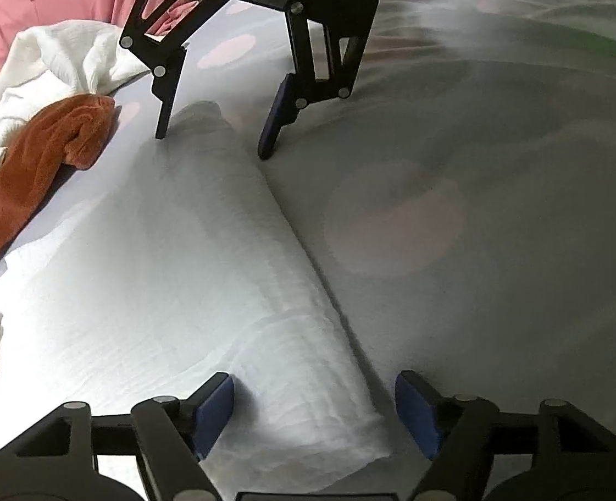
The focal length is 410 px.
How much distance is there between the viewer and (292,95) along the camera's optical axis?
20.7cm

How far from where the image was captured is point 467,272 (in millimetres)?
145

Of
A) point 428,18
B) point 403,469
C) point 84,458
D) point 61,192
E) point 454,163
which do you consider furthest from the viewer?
point 61,192

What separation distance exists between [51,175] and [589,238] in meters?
0.47

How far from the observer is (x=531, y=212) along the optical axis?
145 mm

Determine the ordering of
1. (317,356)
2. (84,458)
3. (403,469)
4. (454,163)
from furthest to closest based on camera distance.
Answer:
(454,163)
(317,356)
(403,469)
(84,458)

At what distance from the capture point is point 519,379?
4.56 inches

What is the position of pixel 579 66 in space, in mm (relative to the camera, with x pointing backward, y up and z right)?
(-174, 108, 153)

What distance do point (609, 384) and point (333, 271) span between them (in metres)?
0.12

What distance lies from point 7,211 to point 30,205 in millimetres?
35

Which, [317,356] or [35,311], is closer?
[317,356]

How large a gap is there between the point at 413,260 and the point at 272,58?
244mm

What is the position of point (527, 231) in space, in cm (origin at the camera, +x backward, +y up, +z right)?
(-14.2, 0.9, 8.6)

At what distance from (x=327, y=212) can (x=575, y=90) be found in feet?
0.49

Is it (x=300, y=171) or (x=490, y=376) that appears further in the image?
(x=300, y=171)

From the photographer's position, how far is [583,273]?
12.3 centimetres

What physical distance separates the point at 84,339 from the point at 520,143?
246 mm

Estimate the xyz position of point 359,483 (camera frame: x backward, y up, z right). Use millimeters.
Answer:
(-113, -75, 16)

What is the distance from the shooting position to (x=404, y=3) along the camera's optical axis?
280 mm

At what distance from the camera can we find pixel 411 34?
0.25 meters

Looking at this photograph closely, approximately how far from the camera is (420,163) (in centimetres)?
18.4

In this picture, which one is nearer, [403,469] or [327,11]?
[403,469]

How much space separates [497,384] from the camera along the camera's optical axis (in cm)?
11.8
